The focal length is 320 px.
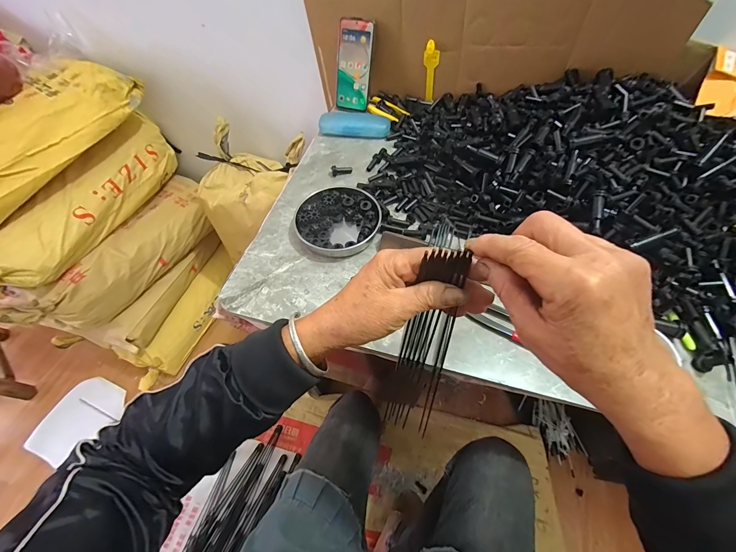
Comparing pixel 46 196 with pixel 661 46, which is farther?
pixel 46 196

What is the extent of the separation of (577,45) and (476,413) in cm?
105.9

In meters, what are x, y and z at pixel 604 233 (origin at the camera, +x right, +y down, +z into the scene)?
(0.349, -0.063, 0.471)

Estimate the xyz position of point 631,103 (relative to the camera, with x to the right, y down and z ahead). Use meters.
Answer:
(0.448, -0.293, 0.542)

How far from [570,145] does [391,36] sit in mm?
439

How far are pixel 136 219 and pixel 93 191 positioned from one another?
6.26 inches

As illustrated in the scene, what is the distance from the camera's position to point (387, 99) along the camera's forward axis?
0.762 m

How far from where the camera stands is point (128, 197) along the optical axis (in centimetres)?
98.7

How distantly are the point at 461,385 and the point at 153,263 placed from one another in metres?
1.133

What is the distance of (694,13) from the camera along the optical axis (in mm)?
508

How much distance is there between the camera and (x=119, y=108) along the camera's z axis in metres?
0.892

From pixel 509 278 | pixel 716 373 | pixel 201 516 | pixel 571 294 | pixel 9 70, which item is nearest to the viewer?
pixel 571 294

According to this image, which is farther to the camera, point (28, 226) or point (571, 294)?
point (28, 226)

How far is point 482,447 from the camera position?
21.78 inches

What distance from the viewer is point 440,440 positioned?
1081 mm

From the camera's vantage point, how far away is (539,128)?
0.531m

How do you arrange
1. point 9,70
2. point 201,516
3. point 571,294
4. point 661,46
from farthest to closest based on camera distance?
point 201,516 → point 9,70 → point 661,46 → point 571,294

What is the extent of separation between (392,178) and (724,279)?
1.698 ft

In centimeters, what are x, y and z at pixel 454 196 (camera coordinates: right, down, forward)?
(15.2, -14.1, 56.3)

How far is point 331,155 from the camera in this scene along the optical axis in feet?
2.161

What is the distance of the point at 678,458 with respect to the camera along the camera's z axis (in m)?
0.170

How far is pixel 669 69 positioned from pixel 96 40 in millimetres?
1484

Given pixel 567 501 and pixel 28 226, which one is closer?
pixel 28 226
